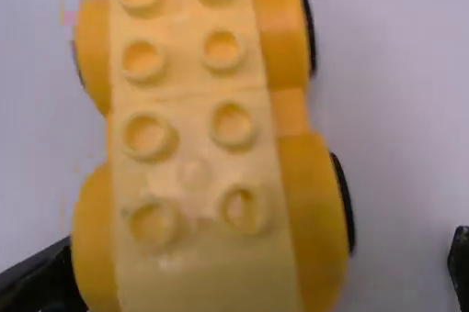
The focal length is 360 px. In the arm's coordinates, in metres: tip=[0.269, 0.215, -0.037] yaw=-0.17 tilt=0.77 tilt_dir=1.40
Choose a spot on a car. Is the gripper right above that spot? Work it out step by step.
Car: at (191, 141)
Spot straight below the gripper: (274, 249)
Gap right in the picture ≈ -0.015 m
Gap up in the picture ≈ 0.020 m
Picture right, in the arm's axes = (cos(yaw), sin(yaw)) = (cos(-0.17), sin(-0.17)) = (0.986, -0.169)
Picture up, in the arm's axes = (-sin(yaw), cos(yaw)) = (0.169, 0.986)
Move = gap right * picture right + gap up * picture up = -0.015 * (0.986, -0.169) + 0.020 * (0.169, 0.986) = (-0.011, 0.022) m
Goal = tip + move = (0.269, 0.215) + (-0.011, 0.022) = (0.258, 0.237) m
Length of the move = sqrt((-0.011)^2 + 0.022^2) = 0.025 m
Lined up (within 0.02 m)? 0.025 >= 0.02, so no
